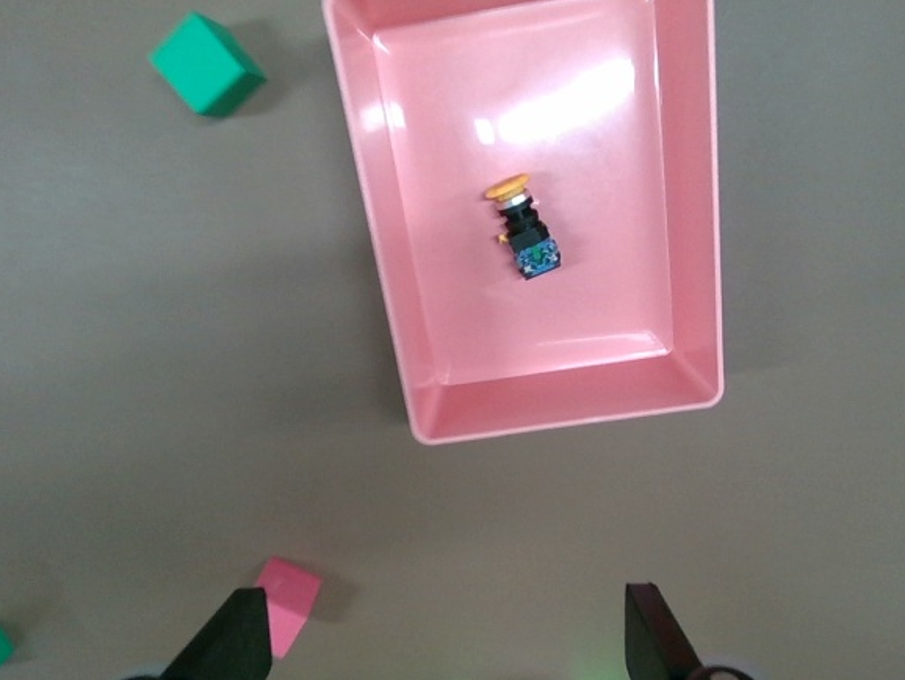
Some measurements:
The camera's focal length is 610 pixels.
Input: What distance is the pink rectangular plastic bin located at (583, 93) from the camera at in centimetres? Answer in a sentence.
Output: The picture puts the pink rectangular plastic bin at a depth of 47.7cm.
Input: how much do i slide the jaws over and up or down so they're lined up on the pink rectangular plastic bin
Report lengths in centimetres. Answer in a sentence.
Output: The horizontal and vertical correction to target the pink rectangular plastic bin is 9.0cm right and 24.4cm up.
